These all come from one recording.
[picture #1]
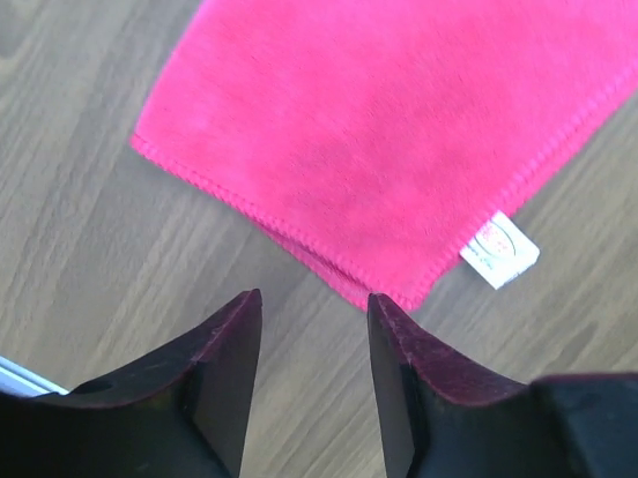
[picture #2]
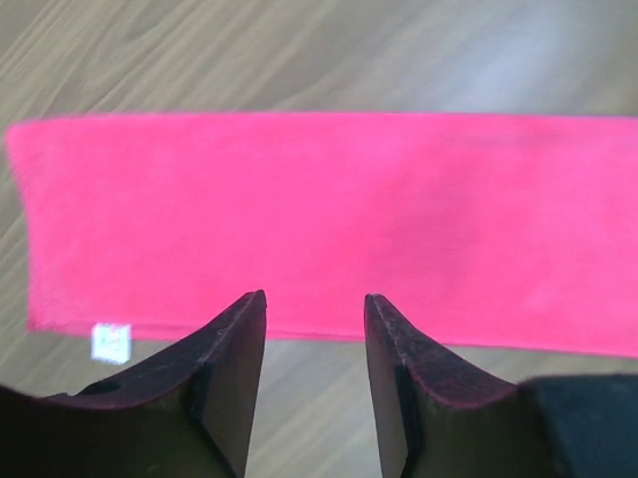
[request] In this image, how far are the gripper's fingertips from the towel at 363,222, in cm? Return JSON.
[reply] {"answer_cm": 15.4}
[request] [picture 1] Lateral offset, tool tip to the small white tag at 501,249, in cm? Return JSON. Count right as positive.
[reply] {"right_cm": 7.9}
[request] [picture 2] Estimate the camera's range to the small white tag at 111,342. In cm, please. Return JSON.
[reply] {"answer_cm": 31.7}
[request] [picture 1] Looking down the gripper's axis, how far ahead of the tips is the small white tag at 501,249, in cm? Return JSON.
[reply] {"answer_cm": 4.0}
